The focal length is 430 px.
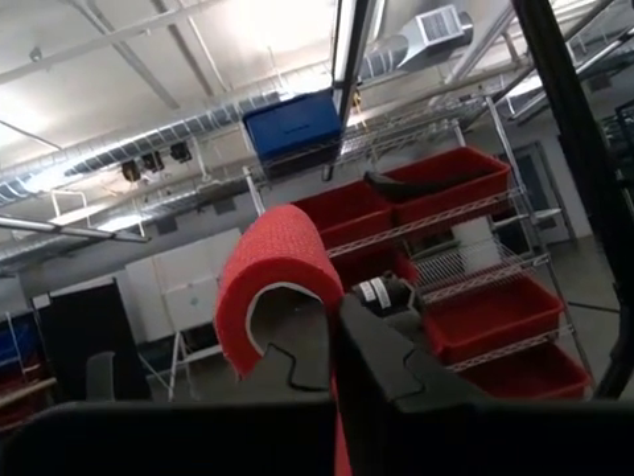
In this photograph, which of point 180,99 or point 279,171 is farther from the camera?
point 180,99

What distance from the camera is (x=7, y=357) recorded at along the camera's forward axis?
409.6 centimetres

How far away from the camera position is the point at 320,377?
0.07 m

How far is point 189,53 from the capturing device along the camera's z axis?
3.26 metres

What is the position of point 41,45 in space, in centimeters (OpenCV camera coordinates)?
(-179.0, -124.9, 268.4)

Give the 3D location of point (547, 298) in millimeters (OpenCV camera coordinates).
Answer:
(1045, 274, 1970)

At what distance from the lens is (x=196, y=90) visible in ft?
12.36

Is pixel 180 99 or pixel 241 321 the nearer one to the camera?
pixel 241 321

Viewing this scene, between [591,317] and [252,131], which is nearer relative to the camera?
[252,131]

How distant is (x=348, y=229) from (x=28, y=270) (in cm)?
477.9

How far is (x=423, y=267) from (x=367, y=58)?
7.131 ft

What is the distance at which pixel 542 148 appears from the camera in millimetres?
5147

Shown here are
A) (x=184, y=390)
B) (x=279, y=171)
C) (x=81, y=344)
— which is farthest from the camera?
(x=184, y=390)

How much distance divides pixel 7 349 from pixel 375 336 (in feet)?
17.23

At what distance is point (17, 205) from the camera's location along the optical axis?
413.4 centimetres

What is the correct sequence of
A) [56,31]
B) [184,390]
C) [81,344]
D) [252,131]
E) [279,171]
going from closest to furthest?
1. [252,131]
2. [279,171]
3. [56,31]
4. [81,344]
5. [184,390]

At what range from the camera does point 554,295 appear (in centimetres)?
196.5

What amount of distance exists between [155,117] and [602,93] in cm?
479.8

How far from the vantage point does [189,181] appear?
15.343ft

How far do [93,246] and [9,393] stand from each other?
7.010ft

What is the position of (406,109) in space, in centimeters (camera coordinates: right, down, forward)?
(89.6, -130.3, 436.6)

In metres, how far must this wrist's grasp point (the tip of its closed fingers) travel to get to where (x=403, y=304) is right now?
0.46

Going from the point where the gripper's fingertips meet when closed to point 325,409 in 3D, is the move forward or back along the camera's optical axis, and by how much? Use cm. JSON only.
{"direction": "back", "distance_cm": 7.3}

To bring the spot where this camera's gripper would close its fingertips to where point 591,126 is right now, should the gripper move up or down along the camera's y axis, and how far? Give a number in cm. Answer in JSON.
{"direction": "up", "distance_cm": 17.6}

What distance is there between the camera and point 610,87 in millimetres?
4809

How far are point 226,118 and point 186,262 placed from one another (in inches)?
73.13

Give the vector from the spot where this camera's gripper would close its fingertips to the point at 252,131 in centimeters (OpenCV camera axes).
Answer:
(-28.9, -48.6, 175.7)
